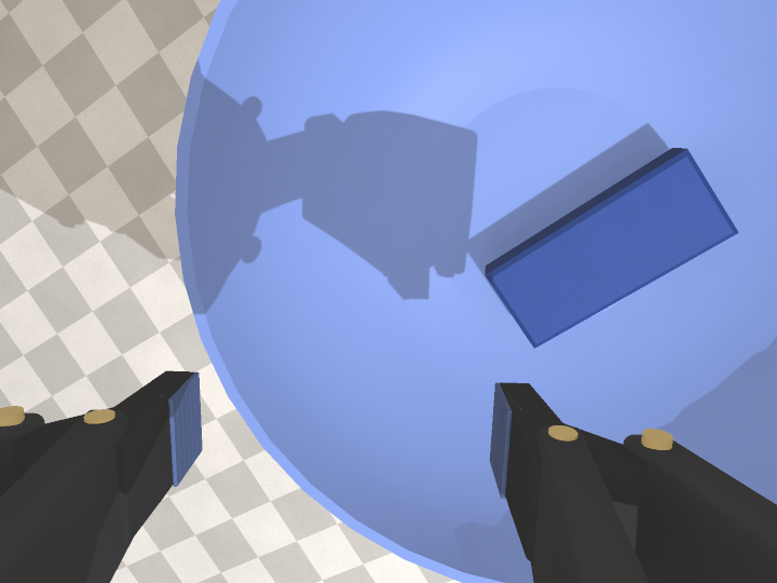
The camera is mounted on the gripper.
(1) how far left-right is the bowl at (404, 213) relative to the hand
(in centimetres) Positive means right.
Solution: 1.3
(2) Tell me how to nudge the arm so it's aiming right at the block. (in centimetres) Use signs: + is right and up.
Solution: (6.7, 3.2)
(3) lateral offset of the spot at (728, 384) from the gripper fingers, in centimetres? Positive means right.
Solution: 10.1
(4) Work out where to send the fingers, relative to themselves, to reach the spot at (595, 11). (in centimetres) Count right and up and forward as positive.
Solution: (6.2, 9.2, 4.7)
(5) Please report the up or down distance, in the wrist camera image, between the gripper's pointing line and the bowl. (in centimetres) Positive means up.
Solution: 3.9
(6) Relative to the gripper's current aim, how far over and up or down is the spot at (541, 214), in centimetres? Positive means right and up.
Solution: (5.3, 3.9)
(7) Let me know the depth of the block. (in centimetres)
Solution: 15.3
(8) How far ahead, along the approach direction, is the bowl from the gripper fingers, in centimetres?
Solution: 6.2
